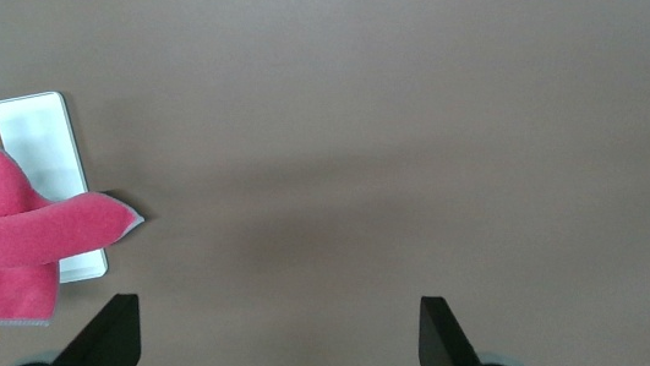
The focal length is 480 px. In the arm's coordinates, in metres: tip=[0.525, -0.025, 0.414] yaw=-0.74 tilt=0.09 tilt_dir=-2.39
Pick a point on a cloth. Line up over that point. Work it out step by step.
Cloth: pixel (3, 235)
Where the gripper would land: (306, 114)
Error right in the picture ≈ -0.298 m
Error up in the picture ≈ -0.092 m
Picture right, in the arm's axes = (cos(yaw), sin(yaw)) = (cos(-0.74), sin(-0.74)) = (0.738, -0.674)
Picture up, in the arm's axes = (-sin(yaw), cos(yaw)) = (0.674, 0.738)
Move = error right × picture right + error up × picture up = -0.298 × (0.738, -0.674) + (-0.092) × (0.674, 0.738) = (-0.282, 0.133) m
Target = tip + move = (0.525, -0.025) + (-0.282, 0.133) = (0.243, 0.108) m
Length of the move = √((-0.282)² + 0.133²) = 0.312 m
Already lined up (within 0.02 m)? 0.312 ≥ 0.02, so no
